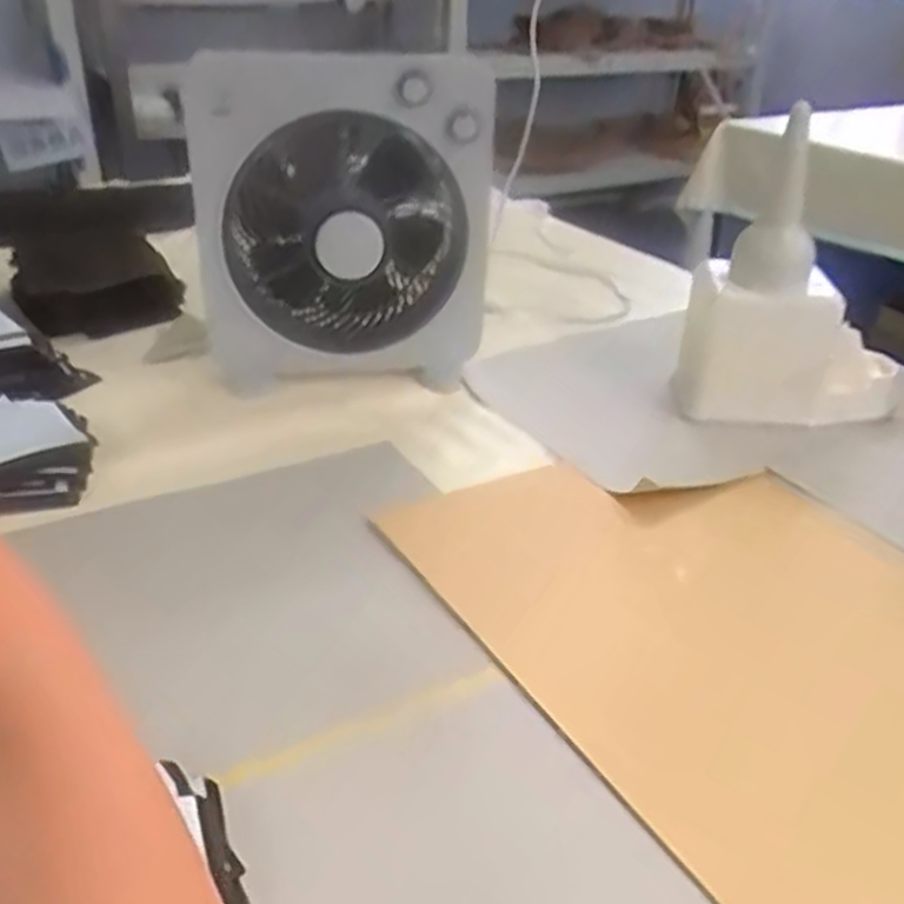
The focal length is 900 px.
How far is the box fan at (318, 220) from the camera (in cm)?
105.2
